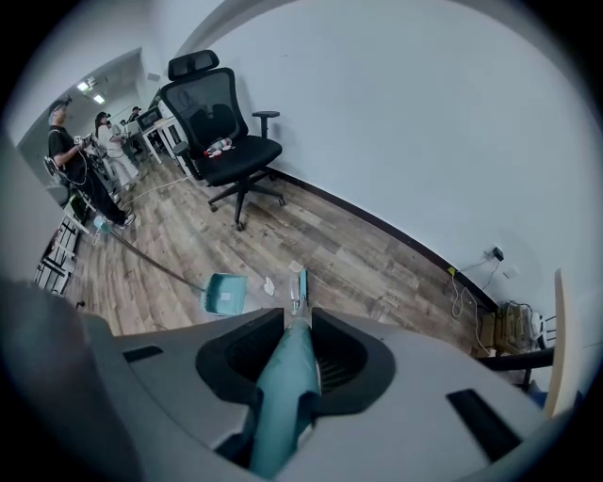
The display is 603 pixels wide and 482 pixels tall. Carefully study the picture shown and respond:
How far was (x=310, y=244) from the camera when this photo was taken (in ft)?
3.08

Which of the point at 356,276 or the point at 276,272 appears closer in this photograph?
the point at 356,276

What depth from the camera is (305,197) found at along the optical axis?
46.63 inches

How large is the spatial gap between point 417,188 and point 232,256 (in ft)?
4.23

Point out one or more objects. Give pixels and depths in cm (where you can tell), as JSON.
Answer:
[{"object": "trash", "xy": [268, 286], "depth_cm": 83.2}, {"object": "dustpan", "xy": [226, 292]}, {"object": "broom handle", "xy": [282, 386]}]

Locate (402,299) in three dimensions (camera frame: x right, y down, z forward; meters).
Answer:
(0.567, 0.339, 0.661)

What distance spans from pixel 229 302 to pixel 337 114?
4.179 ft

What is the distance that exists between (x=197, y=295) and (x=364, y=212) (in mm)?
1342

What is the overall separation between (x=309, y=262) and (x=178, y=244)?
127.1 centimetres

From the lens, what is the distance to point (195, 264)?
39.37 inches

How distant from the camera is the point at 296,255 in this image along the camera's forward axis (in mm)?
912

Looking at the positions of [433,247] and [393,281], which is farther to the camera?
[433,247]

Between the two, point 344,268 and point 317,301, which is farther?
point 344,268

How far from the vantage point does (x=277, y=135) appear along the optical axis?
994 millimetres

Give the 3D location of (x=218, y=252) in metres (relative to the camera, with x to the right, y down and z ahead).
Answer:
(-0.645, 0.107, 1.022)

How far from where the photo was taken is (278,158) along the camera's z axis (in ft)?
3.99

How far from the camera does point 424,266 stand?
723 mm

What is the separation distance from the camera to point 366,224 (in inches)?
37.55
